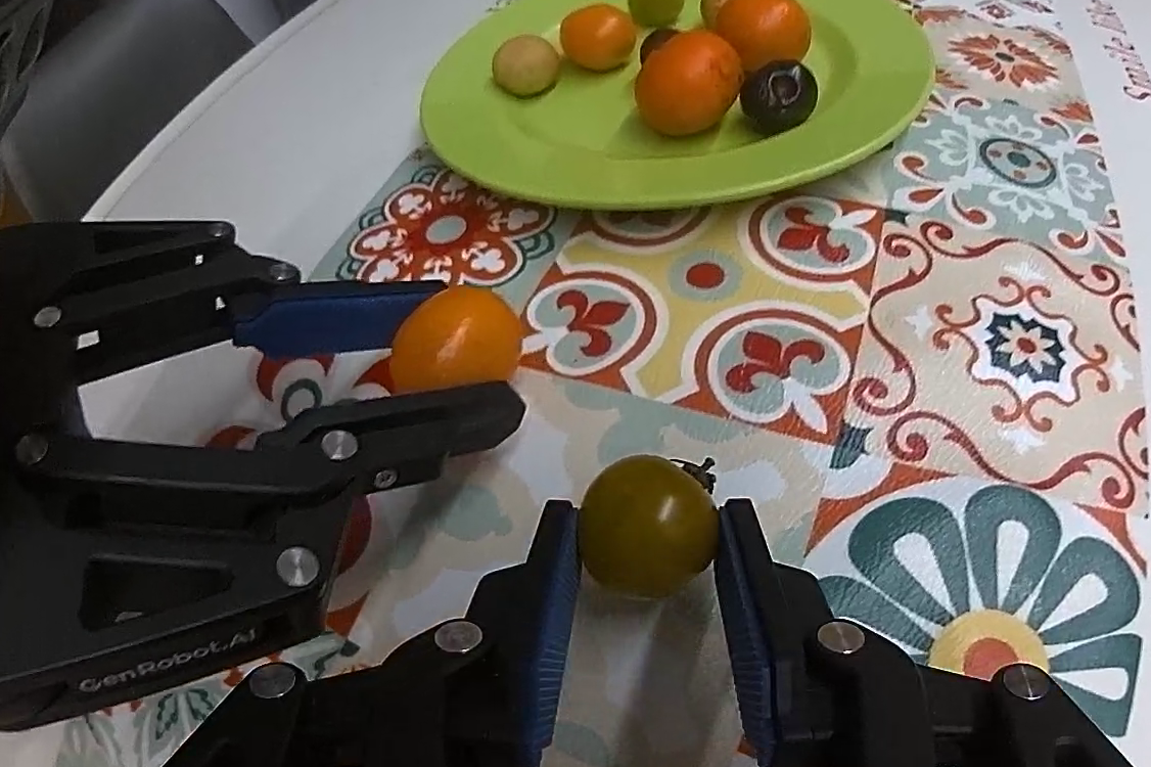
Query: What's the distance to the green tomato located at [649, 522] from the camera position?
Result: about 4.3 in
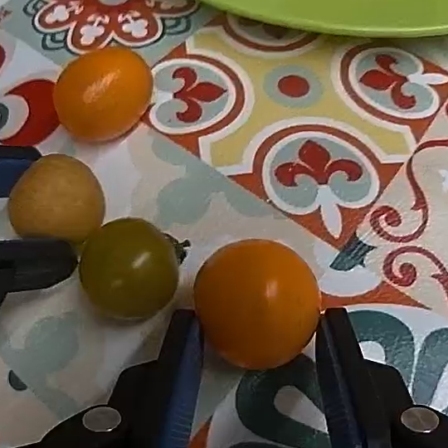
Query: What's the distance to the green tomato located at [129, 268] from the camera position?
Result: about 5.0 in
